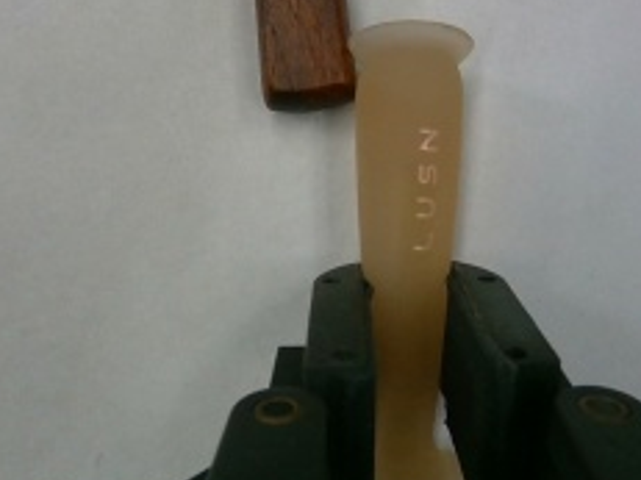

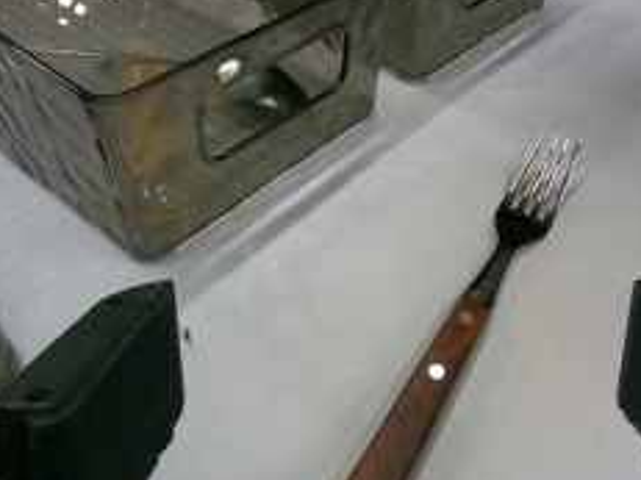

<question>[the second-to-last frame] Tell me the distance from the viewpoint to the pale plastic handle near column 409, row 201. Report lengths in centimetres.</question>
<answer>Roughly 8.6 cm</answer>
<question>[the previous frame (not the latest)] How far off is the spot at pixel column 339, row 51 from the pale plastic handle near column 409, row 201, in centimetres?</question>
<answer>Roughly 3.4 cm</answer>
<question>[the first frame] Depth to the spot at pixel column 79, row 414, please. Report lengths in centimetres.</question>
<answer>Roughly 11.1 cm</answer>
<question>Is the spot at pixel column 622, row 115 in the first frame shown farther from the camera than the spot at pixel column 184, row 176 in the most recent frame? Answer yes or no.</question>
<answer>No</answer>
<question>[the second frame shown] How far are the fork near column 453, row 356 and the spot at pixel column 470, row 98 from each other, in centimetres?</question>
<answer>Roughly 17.6 cm</answer>
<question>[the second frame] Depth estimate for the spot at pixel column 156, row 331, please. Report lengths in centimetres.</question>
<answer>Roughly 8.8 cm</answer>
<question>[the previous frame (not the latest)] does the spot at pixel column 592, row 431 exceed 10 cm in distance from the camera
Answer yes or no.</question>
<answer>No</answer>
